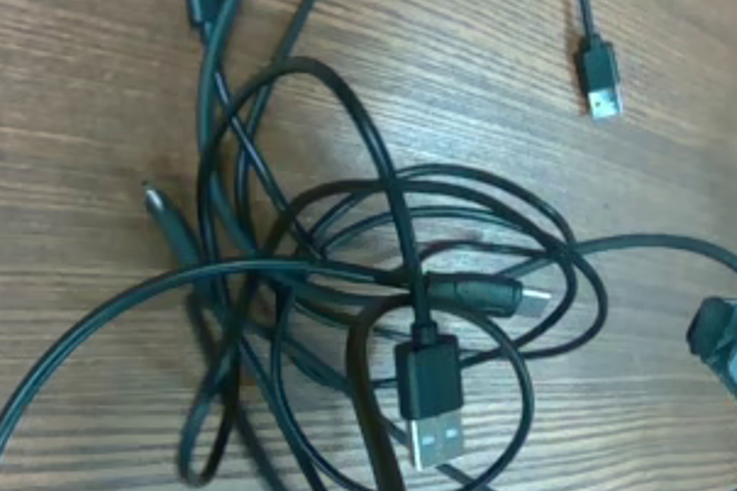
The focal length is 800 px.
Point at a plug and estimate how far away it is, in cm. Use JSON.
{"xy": [594, 57], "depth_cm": 31.8}
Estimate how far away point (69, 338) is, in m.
0.215
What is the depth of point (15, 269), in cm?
20.4
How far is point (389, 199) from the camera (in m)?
0.258
